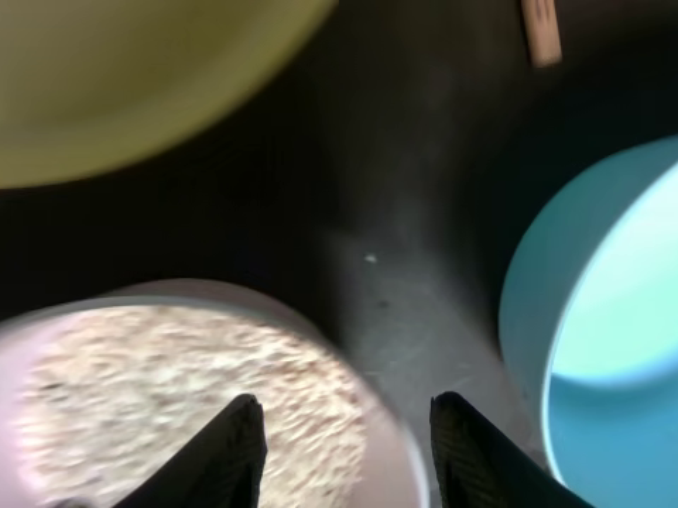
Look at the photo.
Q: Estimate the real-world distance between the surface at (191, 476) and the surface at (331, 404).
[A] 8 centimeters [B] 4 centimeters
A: [A]
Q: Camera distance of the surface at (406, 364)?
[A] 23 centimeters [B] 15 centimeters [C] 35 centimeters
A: [B]
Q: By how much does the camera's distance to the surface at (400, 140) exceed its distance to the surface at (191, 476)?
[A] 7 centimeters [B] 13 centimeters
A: [A]
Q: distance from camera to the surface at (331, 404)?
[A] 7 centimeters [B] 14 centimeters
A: [B]
